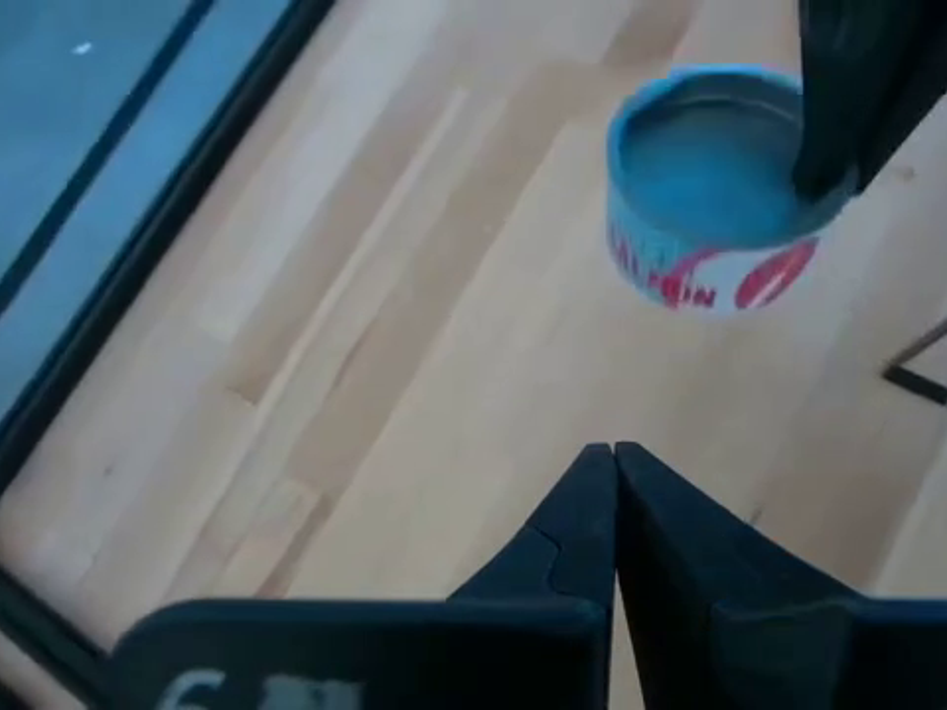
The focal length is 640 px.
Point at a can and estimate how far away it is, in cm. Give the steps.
Location: (713, 237)
Opposite edges: (728, 314), (733, 66)
Apparent size = √((733 − 728)² + (314 − 66)²) = 248 px
Real size ≈ 6.9 cm
Distance = focal length × real size ÷ apparent size = 640 × 6.9 ÷ 248 = 17.8 cm
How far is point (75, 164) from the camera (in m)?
1.723
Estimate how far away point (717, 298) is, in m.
0.171
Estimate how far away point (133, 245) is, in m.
0.496
